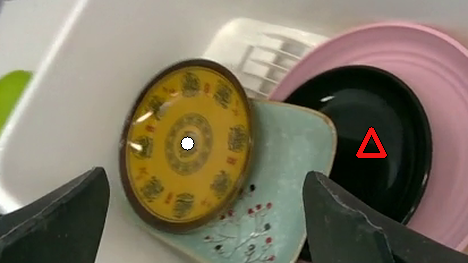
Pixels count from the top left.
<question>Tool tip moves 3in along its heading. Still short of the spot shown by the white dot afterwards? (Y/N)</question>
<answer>Y</answer>
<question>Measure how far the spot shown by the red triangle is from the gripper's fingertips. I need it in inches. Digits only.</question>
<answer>7.9</answer>
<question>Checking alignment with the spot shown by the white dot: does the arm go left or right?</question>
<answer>left</answer>
